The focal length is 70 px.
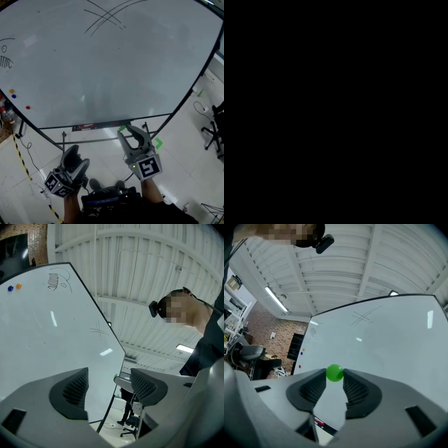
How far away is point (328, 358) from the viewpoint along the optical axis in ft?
1.351

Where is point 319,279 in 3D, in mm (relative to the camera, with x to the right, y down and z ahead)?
(-412, -1388, 1297)

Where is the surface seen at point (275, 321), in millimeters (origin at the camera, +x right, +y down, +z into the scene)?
(-3301, -798, 2845)

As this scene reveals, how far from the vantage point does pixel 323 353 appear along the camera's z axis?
0.451m

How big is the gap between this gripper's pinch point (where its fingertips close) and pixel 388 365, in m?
0.274

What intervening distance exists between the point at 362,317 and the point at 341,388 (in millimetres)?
423

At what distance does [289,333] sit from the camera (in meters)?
2.606

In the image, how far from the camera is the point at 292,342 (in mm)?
1665

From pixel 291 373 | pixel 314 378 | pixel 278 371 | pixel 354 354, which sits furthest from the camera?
pixel 278 371

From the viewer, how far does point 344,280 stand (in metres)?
1.239

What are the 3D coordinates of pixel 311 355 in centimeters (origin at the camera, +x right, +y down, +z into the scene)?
(-20.2, 16.3, 51.2)

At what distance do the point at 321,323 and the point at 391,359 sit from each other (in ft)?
1.909

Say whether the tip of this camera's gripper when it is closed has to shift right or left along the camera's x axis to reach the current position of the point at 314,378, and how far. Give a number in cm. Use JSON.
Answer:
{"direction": "left", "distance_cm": 2.1}

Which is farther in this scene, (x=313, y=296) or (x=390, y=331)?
(x=313, y=296)

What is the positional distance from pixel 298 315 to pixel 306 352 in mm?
3017

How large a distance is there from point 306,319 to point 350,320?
2.781m

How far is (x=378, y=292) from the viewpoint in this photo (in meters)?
1.315

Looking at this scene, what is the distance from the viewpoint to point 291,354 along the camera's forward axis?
5.163 feet

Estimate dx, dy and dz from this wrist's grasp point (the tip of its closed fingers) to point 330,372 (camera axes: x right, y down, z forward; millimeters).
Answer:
(-1, 10, -2)

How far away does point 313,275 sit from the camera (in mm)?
1215

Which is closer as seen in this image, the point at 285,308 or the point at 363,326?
the point at 363,326

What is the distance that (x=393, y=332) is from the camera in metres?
0.262

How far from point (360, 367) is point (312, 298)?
2.337 m

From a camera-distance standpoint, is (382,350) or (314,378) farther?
(382,350)

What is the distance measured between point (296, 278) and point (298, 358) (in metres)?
1.779

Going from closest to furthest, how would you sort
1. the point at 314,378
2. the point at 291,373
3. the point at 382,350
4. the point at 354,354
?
1. the point at 314,378
2. the point at 382,350
3. the point at 354,354
4. the point at 291,373

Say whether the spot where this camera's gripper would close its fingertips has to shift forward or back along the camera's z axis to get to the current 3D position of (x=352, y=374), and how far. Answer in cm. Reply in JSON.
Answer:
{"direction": "back", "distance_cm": 1.9}
